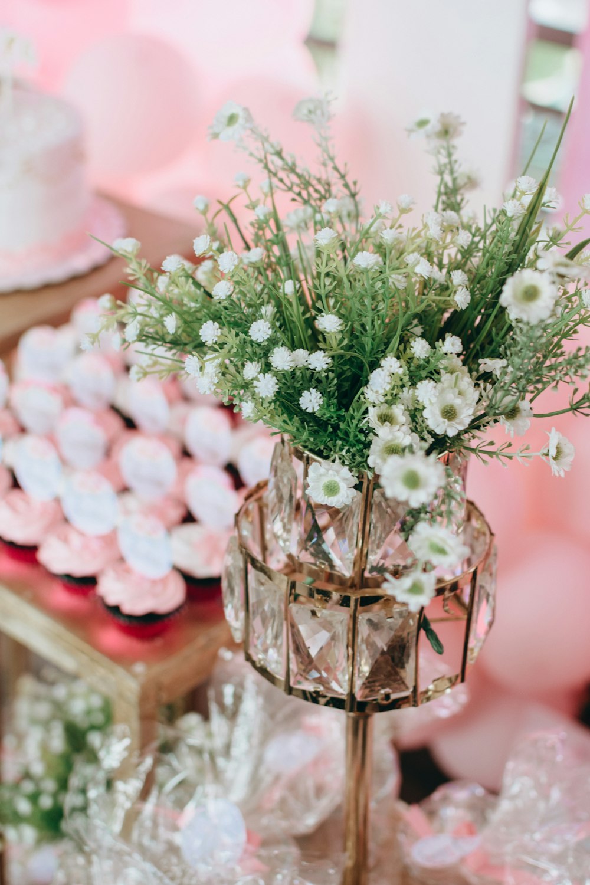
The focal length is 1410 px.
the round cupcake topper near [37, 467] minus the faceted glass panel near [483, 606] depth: 265 mm
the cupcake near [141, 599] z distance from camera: 1087 mm
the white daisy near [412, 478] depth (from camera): 755 mm
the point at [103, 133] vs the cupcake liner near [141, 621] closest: the cupcake liner near [141, 621]
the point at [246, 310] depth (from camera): 846 mm
